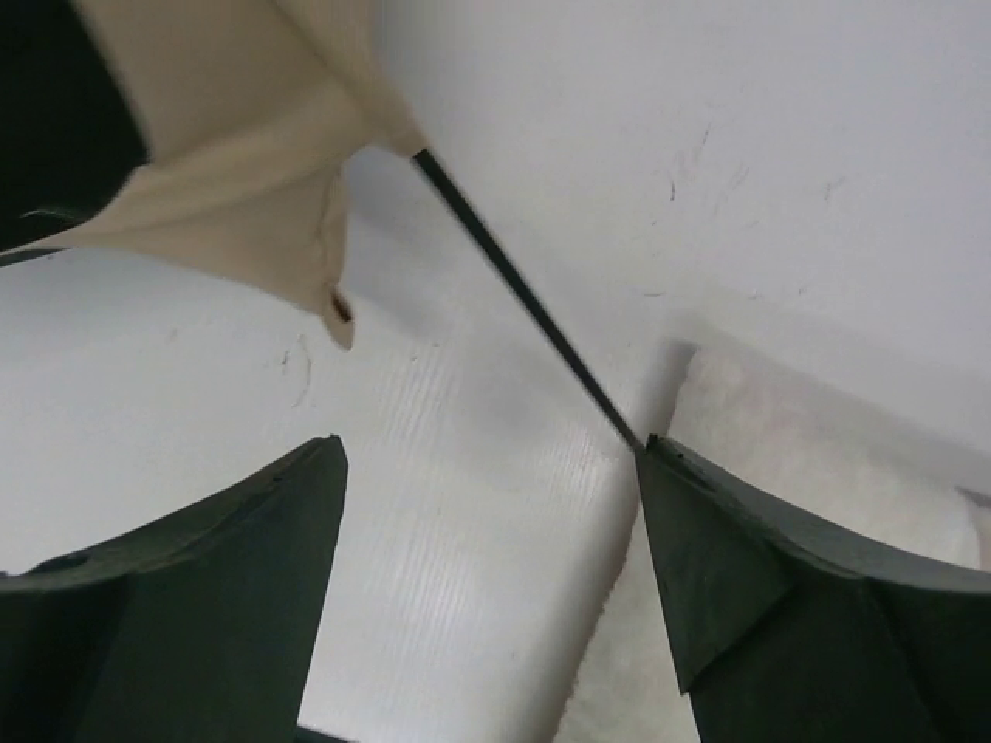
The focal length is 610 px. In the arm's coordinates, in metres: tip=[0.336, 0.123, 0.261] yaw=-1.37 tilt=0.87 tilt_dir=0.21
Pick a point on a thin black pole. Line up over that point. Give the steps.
Thin black pole: at (559, 339)
Where the gripper would land: (501, 403)
Error right in the image ≈ 0.038 m
Error up in the image ≈ 0.041 m
Image right, in the arm's axes = (cos(yaw), sin(yaw)) = (cos(-1.37), sin(-1.37)) = (0.199, -0.980)
Image up, in the arm's axes = (-sin(yaw), cos(yaw)) = (0.980, 0.199)
Move = error right × image right + error up × image up = 0.038 × (0.199, -0.980) + 0.041 × (0.980, 0.199) = (0.048, -0.029) m
New position = tip + move = (0.336, 0.123) + (0.048, -0.029) = (0.384, 0.094) m
Distance to move = √(0.048² + (-0.029)²) = 0.056 m
Already lined up (within 0.02 m)? 0.056 ≥ 0.02, so no
